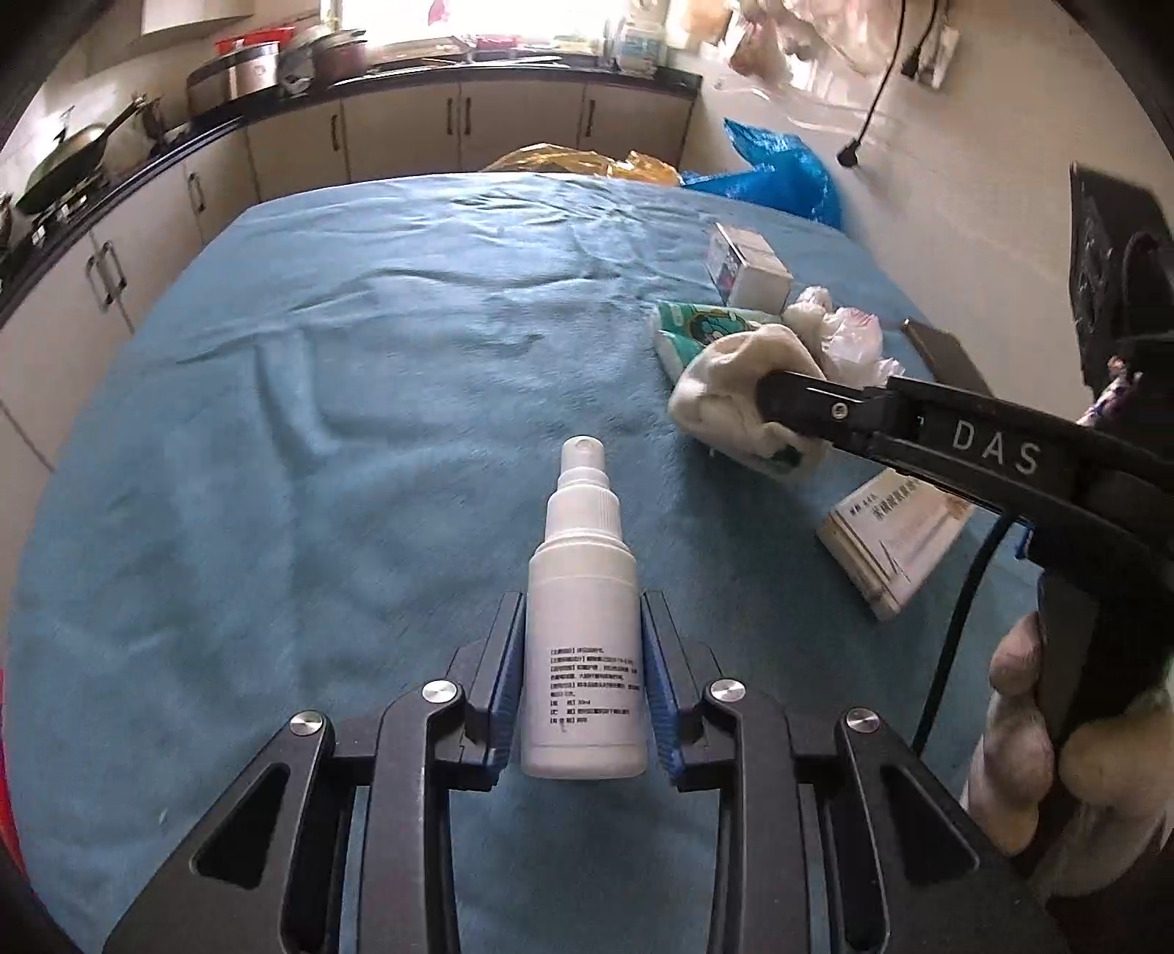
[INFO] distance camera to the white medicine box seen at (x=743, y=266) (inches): 9.1
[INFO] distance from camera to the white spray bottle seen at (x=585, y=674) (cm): 9.4
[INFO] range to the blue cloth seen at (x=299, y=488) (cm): 15.1
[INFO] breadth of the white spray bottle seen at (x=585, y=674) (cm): 2.7
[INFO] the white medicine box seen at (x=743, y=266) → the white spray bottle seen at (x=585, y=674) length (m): 0.239
